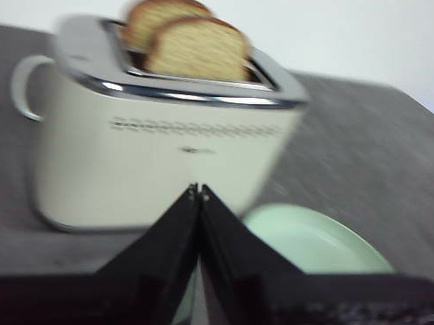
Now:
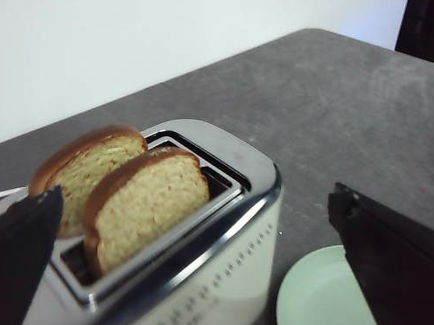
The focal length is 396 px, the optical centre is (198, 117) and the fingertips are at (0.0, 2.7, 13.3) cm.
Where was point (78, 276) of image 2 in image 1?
[128, 61]
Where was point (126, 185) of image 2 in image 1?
[192, 25]
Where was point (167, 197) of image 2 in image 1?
[214, 59]
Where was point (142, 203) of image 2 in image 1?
[196, 49]
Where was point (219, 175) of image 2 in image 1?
[256, 75]
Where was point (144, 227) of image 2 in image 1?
[188, 69]
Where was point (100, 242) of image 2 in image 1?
[153, 52]
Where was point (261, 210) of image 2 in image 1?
[274, 106]
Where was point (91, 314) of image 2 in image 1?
[126, 77]
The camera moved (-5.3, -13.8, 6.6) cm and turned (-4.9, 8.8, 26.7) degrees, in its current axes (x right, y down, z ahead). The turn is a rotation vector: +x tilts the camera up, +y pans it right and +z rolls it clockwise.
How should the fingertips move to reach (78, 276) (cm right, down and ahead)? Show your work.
Match in image 1: (128, 61)
Lens distortion: small
Corrected for the turn = (128, 61) rotated by (4.9, -8.8, -26.7) degrees = (37, 78)
Shift in y = 78 − 276 = -198 px
Pixels from centre = 78 − 117 = -39 px
Depth = (focal length × move down − pixels from centre × move ahead) / shift = (396 × (-13.8) − (-39) × 6.6) / (-198) = (-5464.8 − (-257.4)) / (-198) = -5207.4 / (-198) = 26.3 cm
Right of the camera = (x − centre x) × depth / focal length = (78 − 198) × 26.3 / 396 = -8.0 cm
Down from the camera = (y − centre y) × depth / focal length = (276 − 117) × 26.3 / 396 = 10.6 cm
From the fingertips = (right, down, depth) − fingertips = (-8.0, 10.6, 26.3) − (0.0, 2.7, 13.3) = (-8.0, 7.9, 13.0) cm
Would closing now pinch that exact spot? no
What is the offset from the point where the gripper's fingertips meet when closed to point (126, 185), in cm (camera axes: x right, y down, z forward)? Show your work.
Match in image 1: (192, 25)
Lens distortion: small
Corrected for the turn = (192, 25) rotated by (4.9, -8.8, -26.7) degrees = (81, 15)
Shift in y = 15 − 185 = -170 px
Pixels from centre = 15 − 117 = -102 px
Depth = (focal length × move down − pixels from centre × move ahead) / shift = (396 × (-13.8) − (-102) × 6.6) / (-170) = (-5464.8 − (-673.2)) / (-170) = -4791.6 / (-170) = 28.2 cm
Right of the camera = (x − centre x) × depth / focal length = (126 − 198) × 28.2 / 396 = -5.1 cm
Down from the camera = (y − centre y) × depth / focal length = (185 − 117) × 28.2 / 396 = 4.8 cm
From the fingertips = (right, down, depth) − fingertips = (-5.1, 4.8, 28.2) − (0.0, 2.7, 13.3) = (-5.1, 2.1, 14.9) cm
Would closing now pinch that exact spot? no
